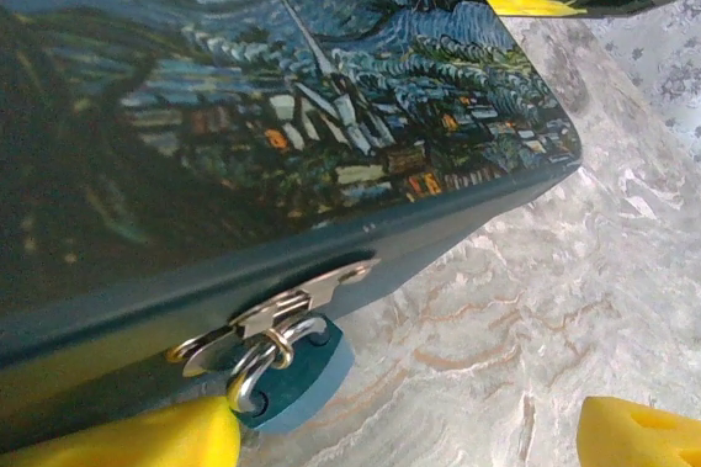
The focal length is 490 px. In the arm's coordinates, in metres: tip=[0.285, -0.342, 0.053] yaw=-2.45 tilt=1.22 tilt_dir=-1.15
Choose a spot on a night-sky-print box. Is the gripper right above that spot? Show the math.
Night-sky-print box: pixel (259, 131)
Spot straight below the gripper: (318, 465)
Error right in the image ≈ -0.047 m
Error up in the image ≈ 0.019 m
Image right, in the arm's axes = (cos(yaw), sin(yaw)) = (cos(-2.45), sin(-2.45)) = (-0.770, -0.638)
Image up, in the arm's axes = (-sin(yaw), cos(yaw)) = (0.638, -0.770)
Move = error right × image right + error up × image up = -0.047 × (-0.770, -0.638) + 0.019 × (0.638, -0.770) = (0.048, 0.015) m
Target = tip + move = (0.285, -0.342) + (0.048, 0.015) = (0.333, -0.327) m
Distance to move = √(0.048² + 0.015²) = 0.050 m
Lined up (within 0.02 m)? 0.050 ≥ 0.02, so no
